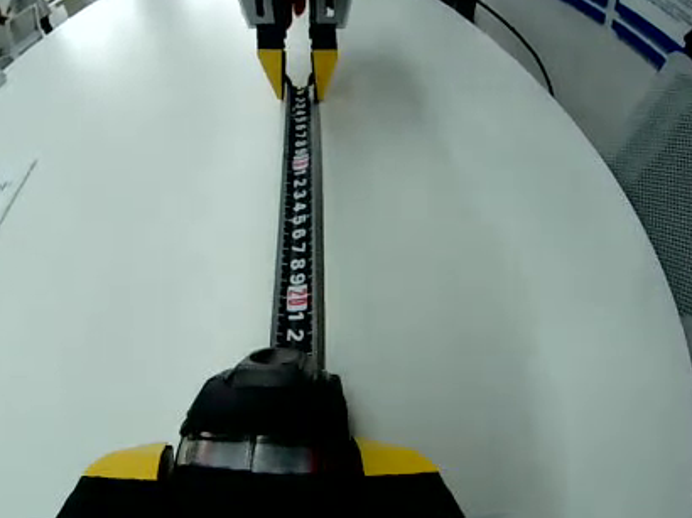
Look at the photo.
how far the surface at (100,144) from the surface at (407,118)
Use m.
0.282
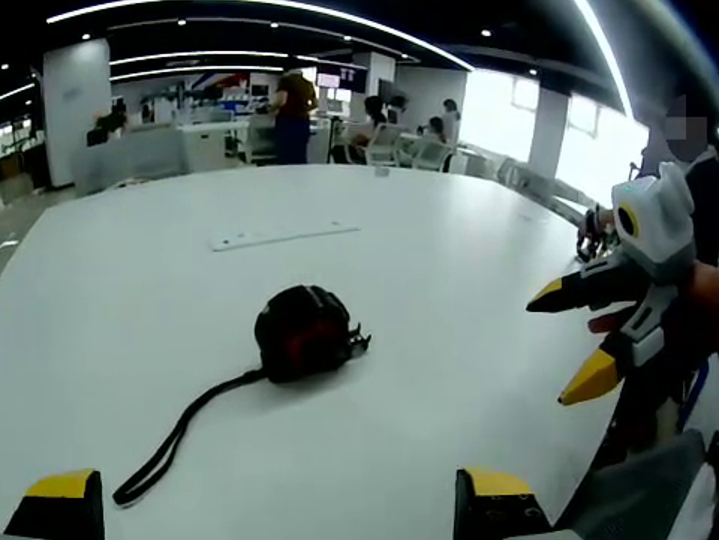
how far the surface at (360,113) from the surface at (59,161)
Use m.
4.564
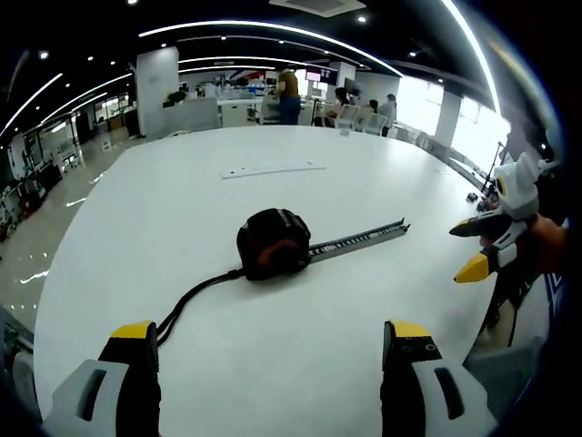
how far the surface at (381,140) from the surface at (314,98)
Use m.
2.769
